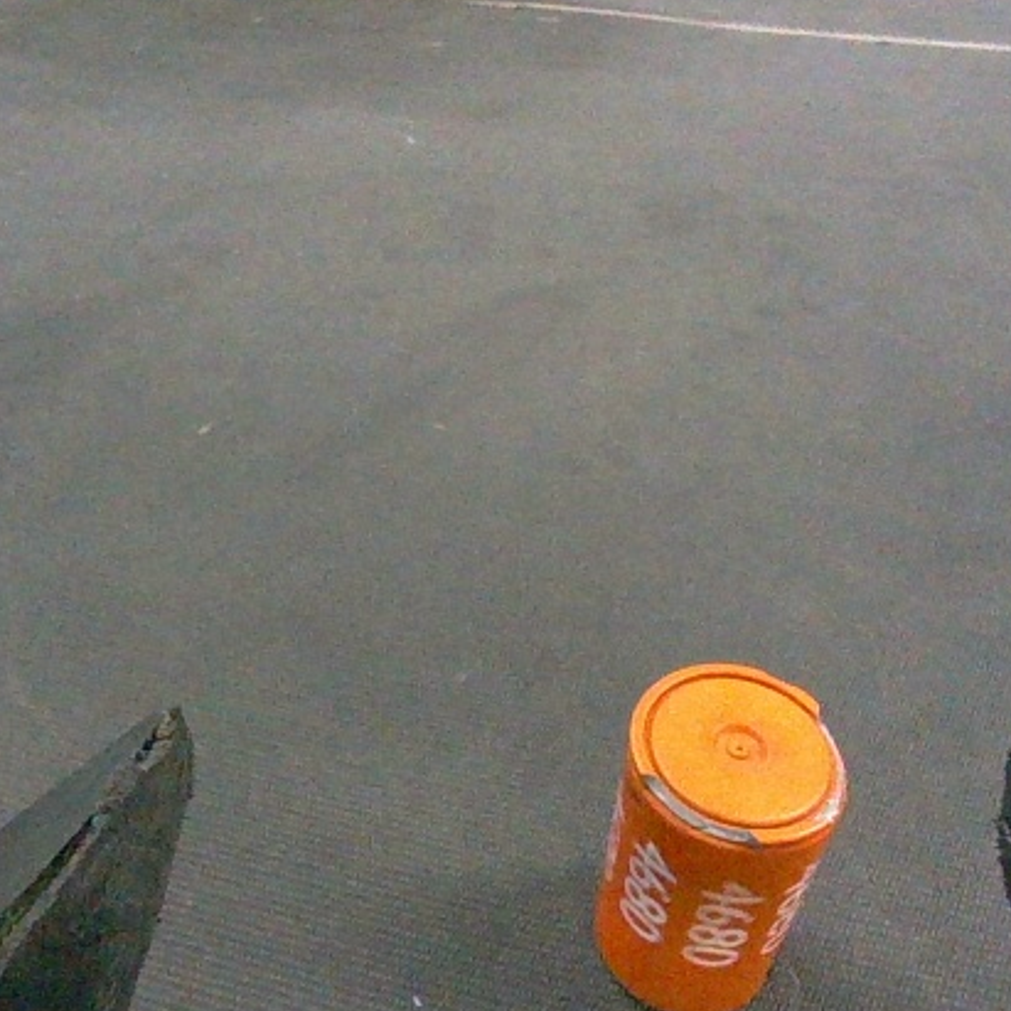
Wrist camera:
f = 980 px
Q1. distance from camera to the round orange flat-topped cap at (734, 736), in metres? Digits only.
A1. 0.204

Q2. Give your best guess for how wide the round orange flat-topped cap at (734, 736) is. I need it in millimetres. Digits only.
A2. 41

